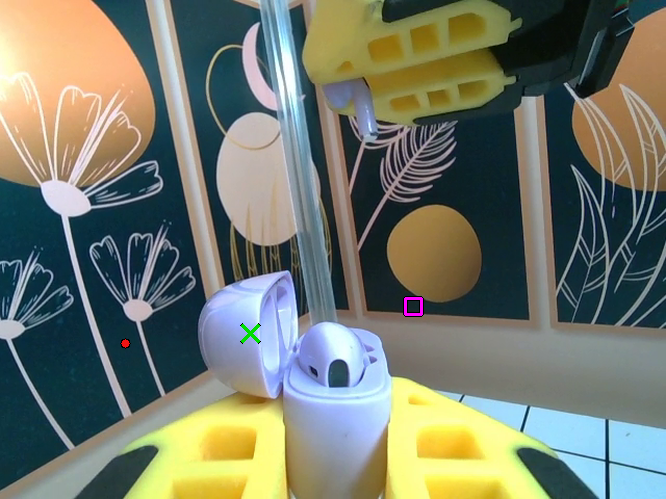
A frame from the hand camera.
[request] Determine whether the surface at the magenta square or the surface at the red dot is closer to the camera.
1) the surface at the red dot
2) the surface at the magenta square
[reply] 1)
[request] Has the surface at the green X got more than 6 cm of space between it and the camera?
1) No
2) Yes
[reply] 2)
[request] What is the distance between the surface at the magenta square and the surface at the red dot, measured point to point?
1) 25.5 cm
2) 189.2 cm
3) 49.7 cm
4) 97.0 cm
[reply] 3)
